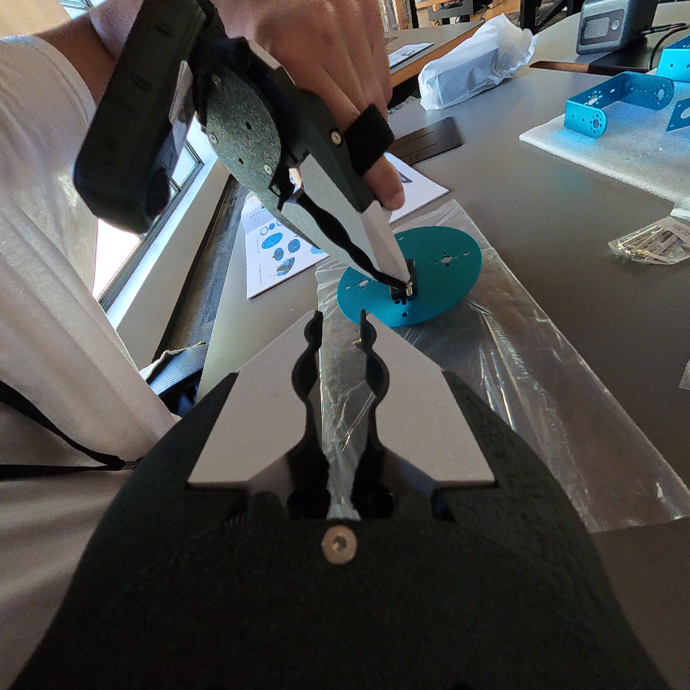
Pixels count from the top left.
Operator: From the camera, how far is the spot at (52, 102)?
Robot: about 23.2 cm
Operator: Please tell me the depth of the spot at (215, 258) as seen from the camera.
Robot: about 268.2 cm
Operator: What's the camera depth reading for the spot at (560, 42)?
Robot: about 50.3 cm
Operator: Roughly how far is the spot at (215, 258) from the spot at (507, 216) in the actual scene?
Robot: about 284.1 cm
Operator: Depth reading at the spot at (191, 195)?
Robot: about 327.7 cm
Operator: Given 10 cm, is the spot at (673, 124) nearer the camera than that? True or false?
Robot: false
Operator: When you look at this picture and think about how far things are from the camera, which would you say is nearer, the spot at (507, 216) or the spot at (368, 228)?
Robot: the spot at (368, 228)
